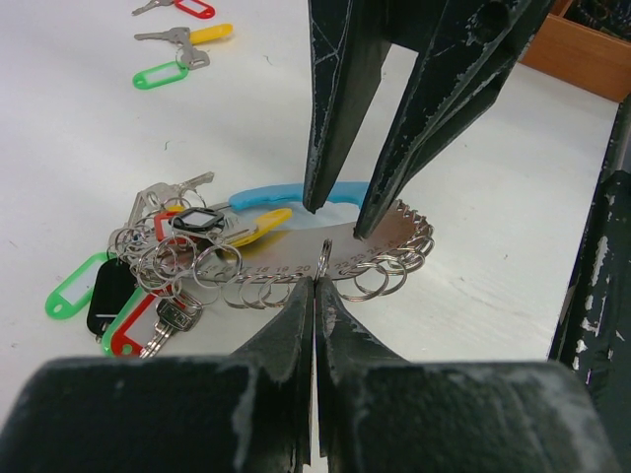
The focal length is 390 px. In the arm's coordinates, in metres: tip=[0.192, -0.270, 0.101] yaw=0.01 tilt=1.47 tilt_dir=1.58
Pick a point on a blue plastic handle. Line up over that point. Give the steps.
Blue plastic handle: pixel (347, 192)
Spot straight below the gripper: (311, 353)
Offset right in the picture ≈ 0.024 m
Offset up in the picture ≈ 0.111 m
Picture right, in the arm's axes = (cos(yaw), sin(yaw)) = (cos(0.01), sin(0.01)) = (1.000, 0.010)
Picture up, in the arm's axes = (-sin(yaw), cos(yaw)) = (-0.010, 1.000)
Move = offset right * picture right + offset up * picture up = 0.024 * (1.000, 0.010) + 0.111 * (-0.010, 1.000) = (0.023, 0.111) m
Target = tip + move = (0.192, -0.270) + (0.023, 0.111) = (0.215, -0.159) m
Distance to move = sqrt(0.023^2 + 0.111^2) = 0.113 m
Lined up before the move (within 0.02 m)? 0.113 >= 0.02, so no
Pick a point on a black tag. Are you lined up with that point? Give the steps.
Black tag: pixel (114, 286)
Spot straight below the gripper: (311, 353)
Offset right in the picture ≈ -0.118 m
Offset up in the picture ≈ 0.035 m
Picture right, in the arm's axes = (cos(yaw), sin(yaw)) = (cos(0.01), sin(0.01)) = (1.000, 0.010)
Picture up, in the arm's axes = (-sin(yaw), cos(yaw)) = (-0.010, 1.000)
Move = offset right * picture right + offset up * picture up = -0.118 * (1.000, 0.010) + 0.035 * (-0.010, 1.000) = (-0.118, 0.034) m
Target = tip + move = (0.192, -0.270) + (-0.118, 0.034) = (0.074, -0.236) m
Distance to move = sqrt((-0.118)^2 + 0.034^2) = 0.123 m
Lined up (within 0.02 m)? 0.123 >= 0.02, so no
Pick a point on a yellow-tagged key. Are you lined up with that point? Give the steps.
Yellow-tagged key: pixel (211, 33)
Spot straight below the gripper: (311, 353)
Offset right in the picture ≈ -0.098 m
Offset up in the picture ≈ 0.299 m
Picture right, in the arm's axes = (cos(yaw), sin(yaw)) = (cos(0.01), sin(0.01)) = (1.000, 0.010)
Picture up, in the arm's axes = (-sin(yaw), cos(yaw)) = (-0.010, 1.000)
Move = offset right * picture right + offset up * picture up = -0.098 * (1.000, 0.010) + 0.299 * (-0.010, 1.000) = (-0.101, 0.298) m
Target = tip + move = (0.192, -0.270) + (-0.101, 0.298) = (0.091, 0.028) m
Distance to move = sqrt((-0.101)^2 + 0.298^2) = 0.315 m
Lined up (within 0.02 m)? 0.315 >= 0.02, so no
